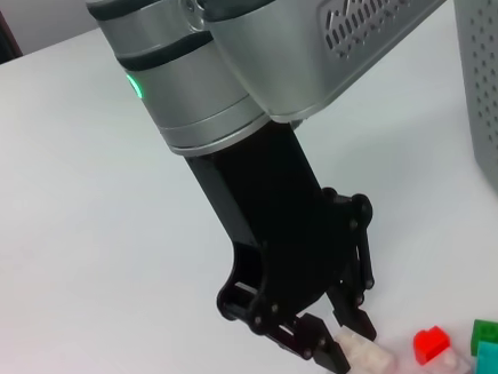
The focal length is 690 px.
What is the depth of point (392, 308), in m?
0.383
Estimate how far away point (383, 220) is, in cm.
43.6
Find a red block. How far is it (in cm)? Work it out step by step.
Position in the image: (430, 343)
Edge pixels: (414, 353), (445, 332)
Size in pixels = sqrt((445 - 414)^2 + (353 - 332)^2) = 37 px
True size: about 1.8 cm
Depth = focal length * true size / size in pixels = 690 * 1.8 / 37 = 33.6 cm
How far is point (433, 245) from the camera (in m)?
0.410
